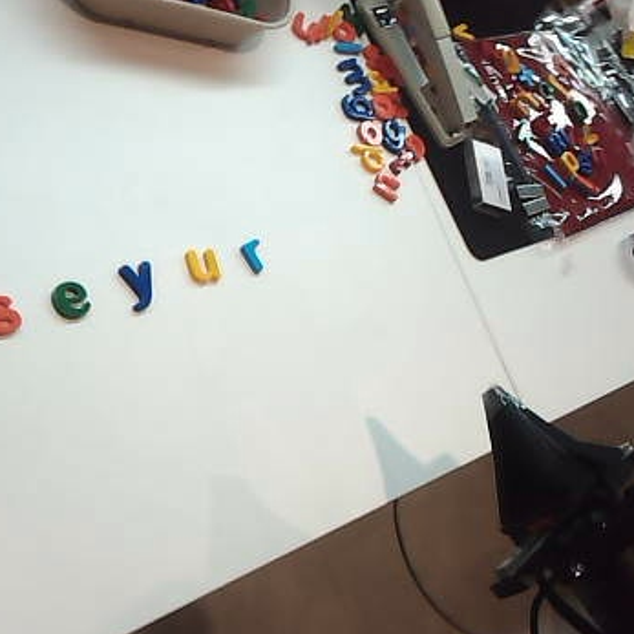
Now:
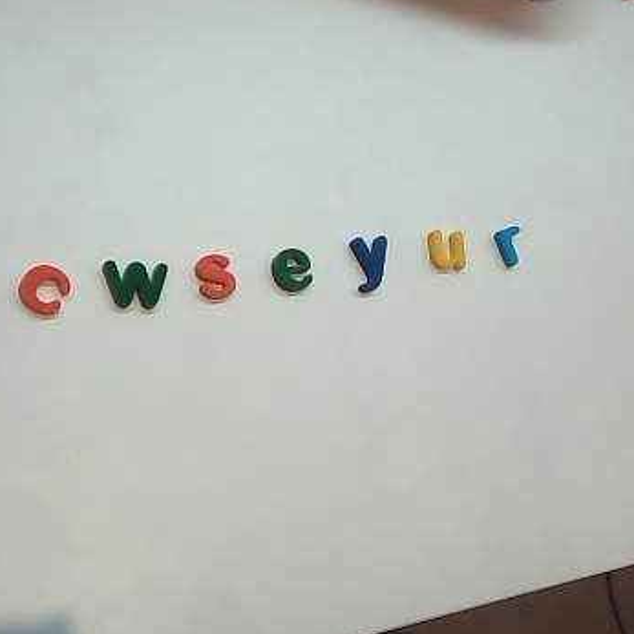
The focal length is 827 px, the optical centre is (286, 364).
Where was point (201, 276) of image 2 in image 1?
out of view
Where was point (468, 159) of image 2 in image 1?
[206, 189]
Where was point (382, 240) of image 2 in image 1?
[146, 264]
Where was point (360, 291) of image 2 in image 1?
[135, 310]
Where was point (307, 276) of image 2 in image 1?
[86, 304]
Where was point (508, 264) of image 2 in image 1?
[256, 270]
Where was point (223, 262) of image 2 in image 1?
[6, 301]
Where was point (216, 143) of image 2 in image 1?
out of view
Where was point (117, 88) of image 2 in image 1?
out of view
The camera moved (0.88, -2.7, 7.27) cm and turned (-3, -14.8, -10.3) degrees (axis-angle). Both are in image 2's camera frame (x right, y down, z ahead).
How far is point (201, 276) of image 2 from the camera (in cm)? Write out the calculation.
Match in image 1: out of view, so can't triangulate
Estimated depth: about 43.8 cm
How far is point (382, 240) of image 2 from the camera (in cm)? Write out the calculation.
Match in image 1: (146, 264)
Lens distortion: small
With the camera's turn undone = (146, 264) rotated by (3, 14.8, 10.3) degrees = (384, 216)
Shift in y = 216 - 240 = -24 px
Pixels from centre = 216 - 364 = -148 px
Depth = (focal length * move down - pixels from centre * move ahead) / shift = (827 * (-2.7) - (-148) * 7.27) / (-24) = (-2232.9 - (-1075.96)) / (-24) = -1156.94 / (-24) = 48.2 cm
